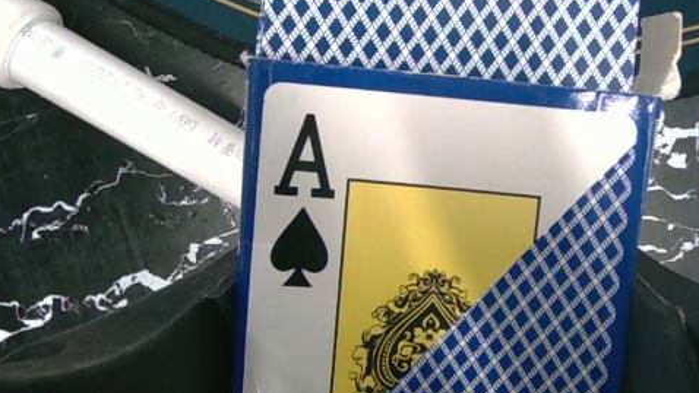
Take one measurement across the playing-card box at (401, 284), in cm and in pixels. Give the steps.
True size ≈ 6.1 cm
Edges: (240, 276), (627, 297)
Size in pixels = √((627 − 240)² + (297 − 276)²) = 388 px
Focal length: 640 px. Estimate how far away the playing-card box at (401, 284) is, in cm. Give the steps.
Distance = focal length × true size / size in pixels = 640 × 6.1 / 388 = 10.1 cm
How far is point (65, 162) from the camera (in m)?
0.248
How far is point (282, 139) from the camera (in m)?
0.099
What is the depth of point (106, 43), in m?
0.243
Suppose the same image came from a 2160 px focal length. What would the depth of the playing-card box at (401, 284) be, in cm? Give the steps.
Distance = focal length × true size / size in pixels = 2160 × 6.1 / 388 = 34.0 cm
